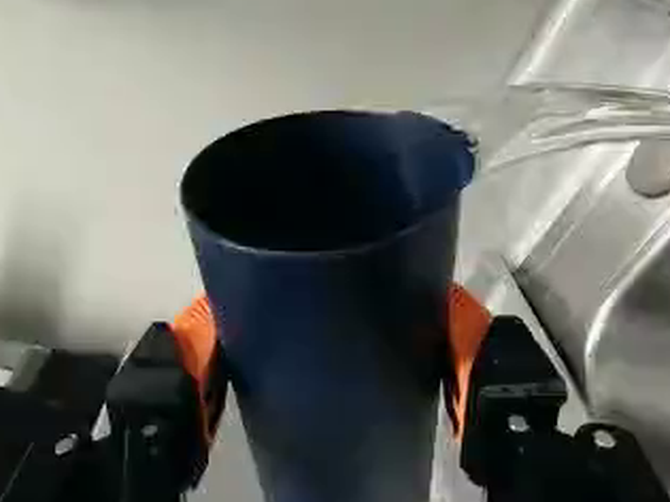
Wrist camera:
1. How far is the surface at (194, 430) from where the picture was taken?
13.7 centimeters
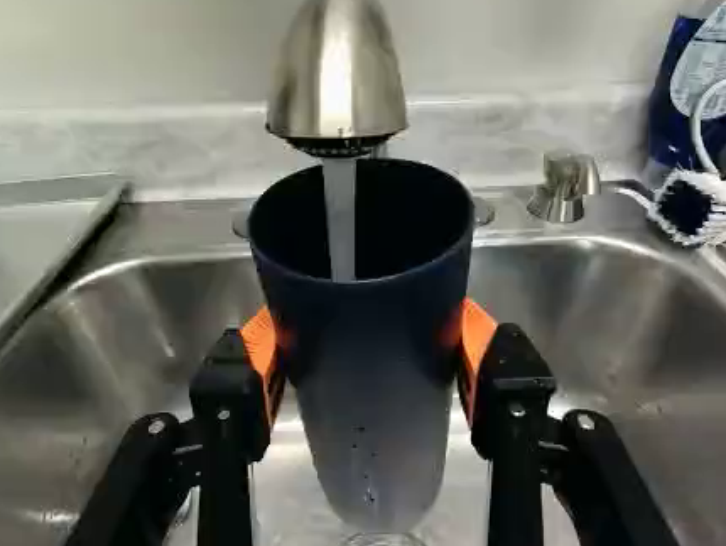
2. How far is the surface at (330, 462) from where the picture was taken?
16.4 centimeters
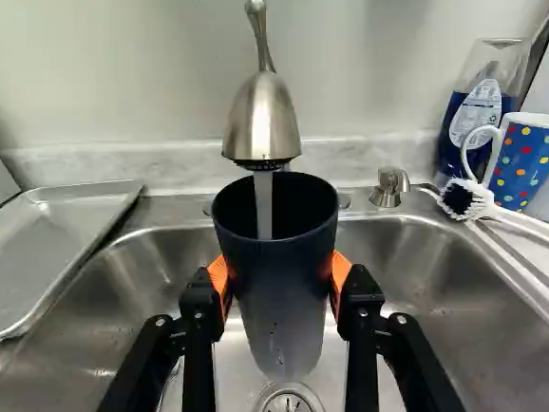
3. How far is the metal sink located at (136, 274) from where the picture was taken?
34.6 centimeters
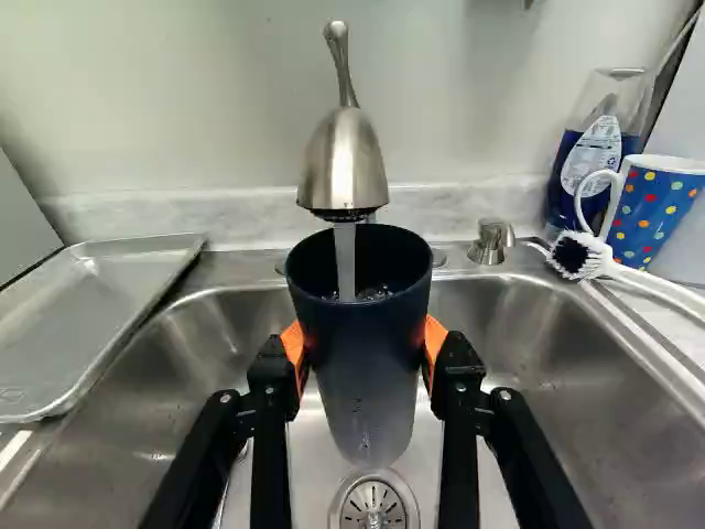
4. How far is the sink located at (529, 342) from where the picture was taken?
37.7 centimeters
